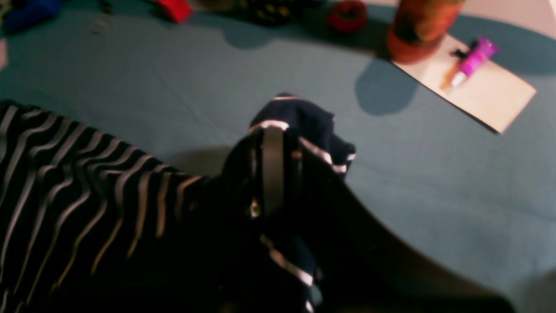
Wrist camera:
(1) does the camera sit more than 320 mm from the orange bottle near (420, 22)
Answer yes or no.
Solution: no
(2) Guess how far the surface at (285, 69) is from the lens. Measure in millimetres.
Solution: 325 mm
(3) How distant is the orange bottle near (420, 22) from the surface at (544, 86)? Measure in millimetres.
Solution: 168 mm
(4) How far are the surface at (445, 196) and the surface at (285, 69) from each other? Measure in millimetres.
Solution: 233 mm
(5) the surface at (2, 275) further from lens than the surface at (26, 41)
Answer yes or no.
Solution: no
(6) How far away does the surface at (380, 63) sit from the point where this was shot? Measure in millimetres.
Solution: 310 mm
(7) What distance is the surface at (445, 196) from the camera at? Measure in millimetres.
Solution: 242 mm
